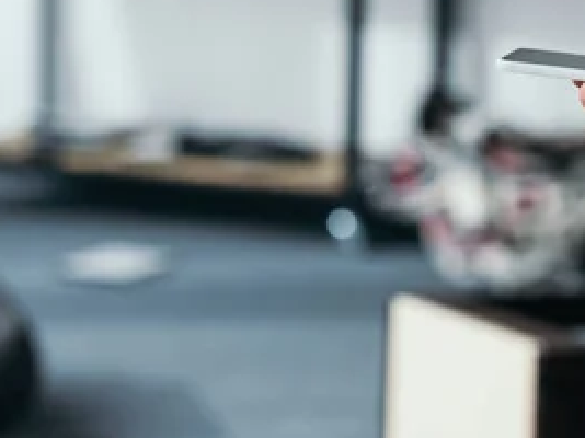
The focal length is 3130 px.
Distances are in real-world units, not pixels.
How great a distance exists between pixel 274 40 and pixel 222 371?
1.93 m

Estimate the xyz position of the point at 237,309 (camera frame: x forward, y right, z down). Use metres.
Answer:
(5.14, -0.09, 0.15)

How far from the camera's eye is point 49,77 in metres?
6.69

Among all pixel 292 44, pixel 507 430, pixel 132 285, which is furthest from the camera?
pixel 292 44

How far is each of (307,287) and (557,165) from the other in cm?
53

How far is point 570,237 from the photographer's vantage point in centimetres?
495

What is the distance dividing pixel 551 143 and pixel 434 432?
206 cm

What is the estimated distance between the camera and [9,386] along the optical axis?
408 centimetres

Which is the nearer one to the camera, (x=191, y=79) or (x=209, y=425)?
(x=209, y=425)

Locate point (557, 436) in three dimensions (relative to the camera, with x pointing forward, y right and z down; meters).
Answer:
(3.05, 0.26, 0.21)

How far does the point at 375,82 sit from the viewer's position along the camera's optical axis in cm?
634

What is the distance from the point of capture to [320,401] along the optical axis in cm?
438

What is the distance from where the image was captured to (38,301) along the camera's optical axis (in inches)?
203

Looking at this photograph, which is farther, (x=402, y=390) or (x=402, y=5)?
(x=402, y=5)

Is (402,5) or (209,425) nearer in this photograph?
(209,425)

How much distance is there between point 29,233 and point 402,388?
8.79 feet

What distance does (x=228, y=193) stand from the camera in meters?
6.38

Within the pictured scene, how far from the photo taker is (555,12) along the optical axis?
6.11 metres

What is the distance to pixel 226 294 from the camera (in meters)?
5.30

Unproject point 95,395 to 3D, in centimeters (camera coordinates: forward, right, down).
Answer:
(439, -28, 25)

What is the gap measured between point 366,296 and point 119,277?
1.41ft

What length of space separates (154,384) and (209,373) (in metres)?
0.13

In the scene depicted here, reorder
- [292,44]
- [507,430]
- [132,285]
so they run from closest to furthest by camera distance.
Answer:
[507,430], [132,285], [292,44]
